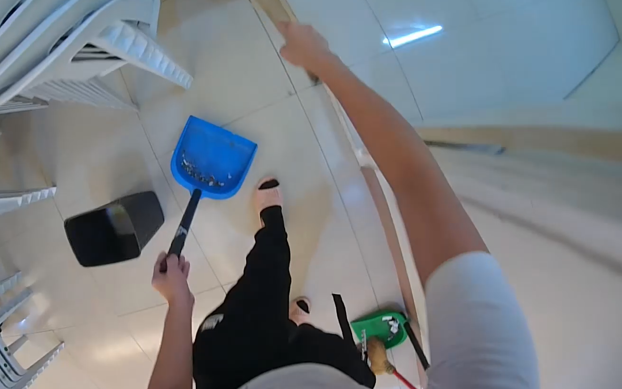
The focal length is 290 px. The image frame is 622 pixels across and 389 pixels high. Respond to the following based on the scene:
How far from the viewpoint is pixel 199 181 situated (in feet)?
3.386

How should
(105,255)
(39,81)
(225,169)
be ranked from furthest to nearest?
(225,169) → (105,255) → (39,81)

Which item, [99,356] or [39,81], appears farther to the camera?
[99,356]

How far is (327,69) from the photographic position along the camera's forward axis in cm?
38.1

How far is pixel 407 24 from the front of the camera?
3.209 feet

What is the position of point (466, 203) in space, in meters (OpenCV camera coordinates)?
(0.278, 0.022, 0.465)

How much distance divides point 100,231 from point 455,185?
1.005 m

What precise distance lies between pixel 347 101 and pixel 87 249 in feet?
3.004

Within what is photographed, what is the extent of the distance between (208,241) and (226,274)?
0.157 meters

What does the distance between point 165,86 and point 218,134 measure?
12.23 inches

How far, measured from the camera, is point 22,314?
986mm

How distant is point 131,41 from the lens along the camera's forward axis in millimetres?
447

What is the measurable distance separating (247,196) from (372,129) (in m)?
0.848

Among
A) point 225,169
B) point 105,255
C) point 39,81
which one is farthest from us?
point 225,169

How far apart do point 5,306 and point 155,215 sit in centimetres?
109.4

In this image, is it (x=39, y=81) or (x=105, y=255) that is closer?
(x=39, y=81)

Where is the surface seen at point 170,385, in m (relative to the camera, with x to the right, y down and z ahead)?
(-0.197, 0.307, 0.343)

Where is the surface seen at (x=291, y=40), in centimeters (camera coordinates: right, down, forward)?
(-2.2, -23.7, 40.8)

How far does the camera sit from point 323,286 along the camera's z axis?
122.2cm

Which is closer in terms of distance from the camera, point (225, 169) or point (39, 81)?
point (39, 81)

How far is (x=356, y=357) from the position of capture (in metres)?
0.551

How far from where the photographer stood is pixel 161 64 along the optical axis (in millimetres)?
643

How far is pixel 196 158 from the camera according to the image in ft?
3.294
